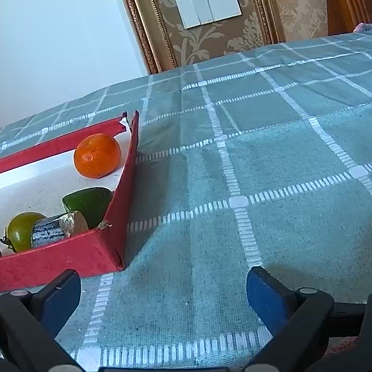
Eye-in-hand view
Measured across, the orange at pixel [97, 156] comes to 48 millimeters.
